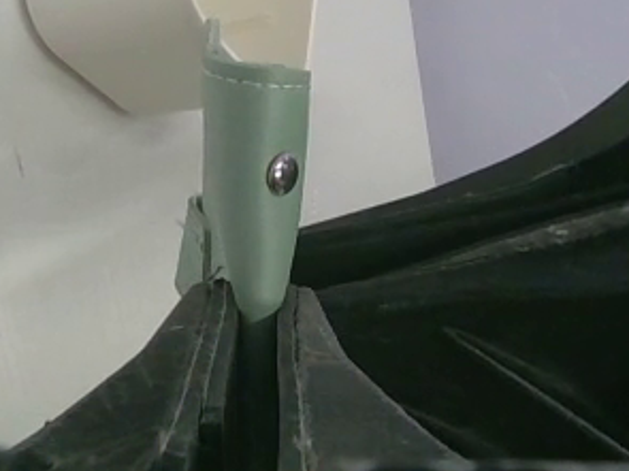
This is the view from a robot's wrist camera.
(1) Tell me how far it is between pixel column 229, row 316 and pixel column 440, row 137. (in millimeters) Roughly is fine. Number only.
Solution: 710
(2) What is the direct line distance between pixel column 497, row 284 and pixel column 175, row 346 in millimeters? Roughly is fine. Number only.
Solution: 80
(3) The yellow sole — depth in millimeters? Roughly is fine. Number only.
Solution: no yellow sole in this image
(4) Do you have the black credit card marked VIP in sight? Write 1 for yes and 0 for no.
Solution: 0
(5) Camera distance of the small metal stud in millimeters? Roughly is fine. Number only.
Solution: 124
